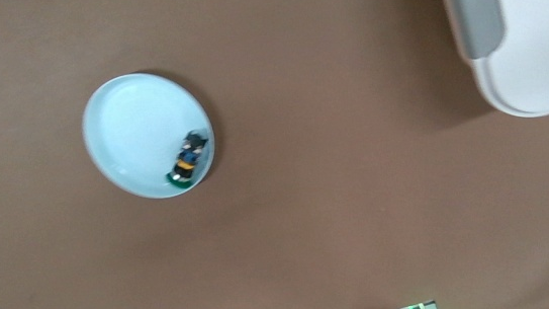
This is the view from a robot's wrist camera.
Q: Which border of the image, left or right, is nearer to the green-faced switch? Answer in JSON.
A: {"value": "left"}
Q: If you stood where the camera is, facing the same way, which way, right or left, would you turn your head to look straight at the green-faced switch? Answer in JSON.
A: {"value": "left"}
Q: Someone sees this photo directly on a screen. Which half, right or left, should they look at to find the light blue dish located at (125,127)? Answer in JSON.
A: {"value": "left"}
